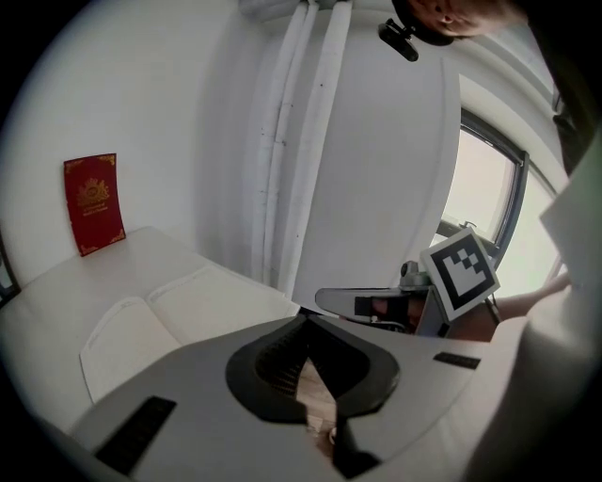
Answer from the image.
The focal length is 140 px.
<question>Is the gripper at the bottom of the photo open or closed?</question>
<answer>The gripper is open.</answer>
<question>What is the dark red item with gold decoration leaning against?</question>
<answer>It is leaning against the white wall.</answer>
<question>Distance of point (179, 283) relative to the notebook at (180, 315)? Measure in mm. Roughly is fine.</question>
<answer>76 millimetres</answer>
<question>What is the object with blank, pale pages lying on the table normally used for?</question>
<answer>It is normally used for writing notes.</answer>
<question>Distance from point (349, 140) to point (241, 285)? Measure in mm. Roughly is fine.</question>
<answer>713 millimetres</answer>
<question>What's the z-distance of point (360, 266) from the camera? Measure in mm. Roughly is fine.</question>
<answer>754 millimetres</answer>
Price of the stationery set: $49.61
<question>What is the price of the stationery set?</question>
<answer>The stationery set costs $49.61.</answer>
